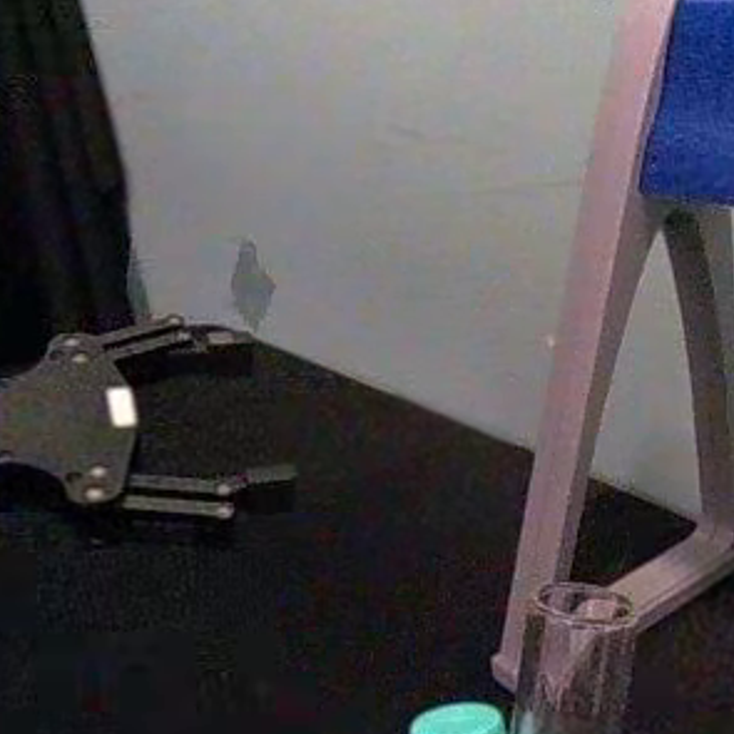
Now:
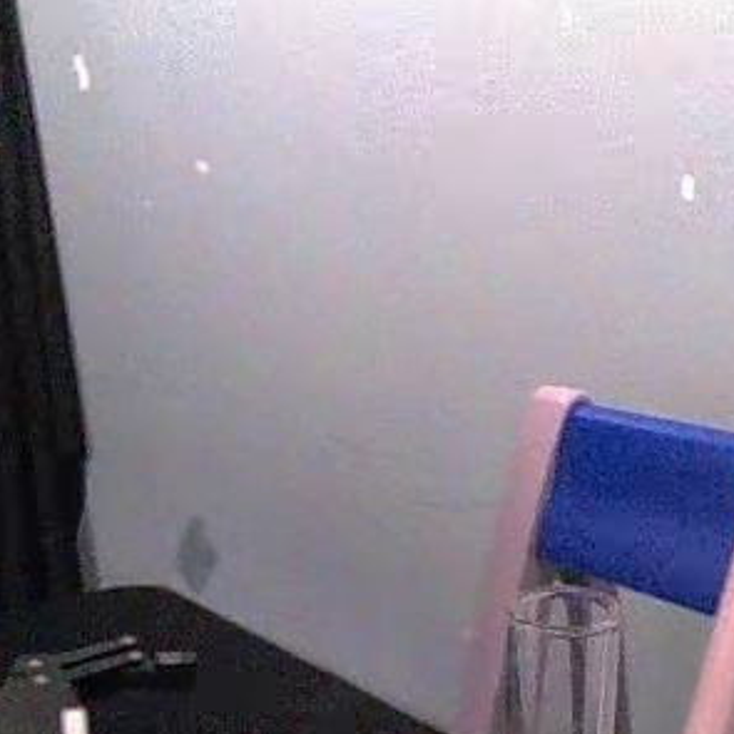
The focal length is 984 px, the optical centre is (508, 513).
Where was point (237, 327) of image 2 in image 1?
[272, 6]
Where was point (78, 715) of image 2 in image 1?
[124, 394]
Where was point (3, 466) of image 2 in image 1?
[40, 202]
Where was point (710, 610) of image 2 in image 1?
out of view
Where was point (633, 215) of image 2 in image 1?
out of view
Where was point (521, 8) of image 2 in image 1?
out of view
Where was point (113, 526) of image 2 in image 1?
[162, 265]
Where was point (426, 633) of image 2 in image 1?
[504, 342]
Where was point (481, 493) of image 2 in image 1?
[561, 170]
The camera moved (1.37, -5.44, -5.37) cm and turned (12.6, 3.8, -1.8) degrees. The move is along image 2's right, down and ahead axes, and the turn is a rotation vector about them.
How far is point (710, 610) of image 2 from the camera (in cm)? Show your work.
Same point in image 1: out of view, so can't triangulate
Depth by eye ~ 36.5 cm
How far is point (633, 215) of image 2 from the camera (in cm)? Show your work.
Same point in image 1: out of view, so can't triangulate
Depth by eye ~ 49.9 cm
